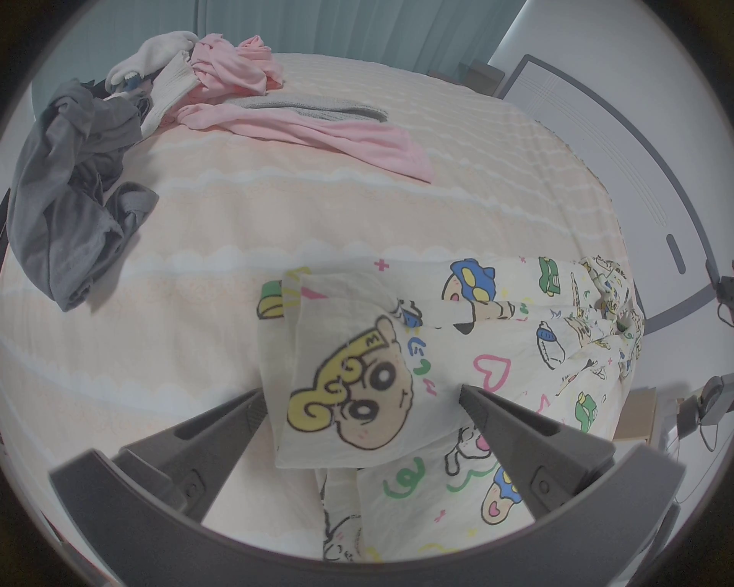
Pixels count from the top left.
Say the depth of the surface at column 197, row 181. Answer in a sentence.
Seen from the camera, the surface at column 197, row 181 lies at a depth of 4.5in.
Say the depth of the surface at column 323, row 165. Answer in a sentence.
Seen from the camera, the surface at column 323, row 165 lies at a depth of 5.7in.
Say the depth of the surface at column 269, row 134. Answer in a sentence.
Seen from the camera, the surface at column 269, row 134 lies at a depth of 5.8in.
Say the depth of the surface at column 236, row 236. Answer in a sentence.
Seen from the camera, the surface at column 236, row 236 lies at a depth of 4.1in.
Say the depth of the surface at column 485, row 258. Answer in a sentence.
Seen from the camera, the surface at column 485, row 258 lies at a depth of 5.4in.
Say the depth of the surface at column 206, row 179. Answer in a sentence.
Seen from the camera, the surface at column 206, row 179 lies at a depth of 4.6in.
